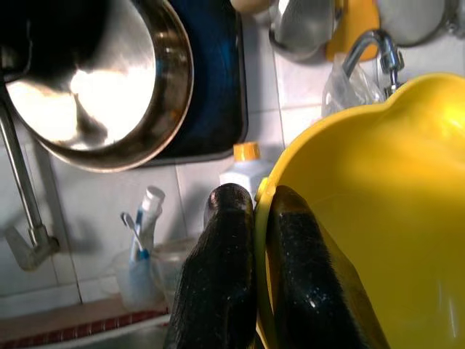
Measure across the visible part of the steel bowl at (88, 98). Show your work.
True size ≈ 24.7 cm
Endpoints: (27, 127), (191, 51)
Apparent size = √((191 - 27)² + (127 - 51)²) = 181 px
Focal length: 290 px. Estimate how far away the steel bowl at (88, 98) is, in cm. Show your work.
Depth = focal length · true size / apparent size = 290 · 24.7 / 181 = 39.6 cm
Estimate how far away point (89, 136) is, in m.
0.393
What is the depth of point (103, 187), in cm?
47.7
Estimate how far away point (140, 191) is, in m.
0.488
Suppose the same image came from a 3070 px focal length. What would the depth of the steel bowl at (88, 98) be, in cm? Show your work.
Depth = focal length · true size / apparent size = 3070 · 24.7 / 181 = 418.9 cm
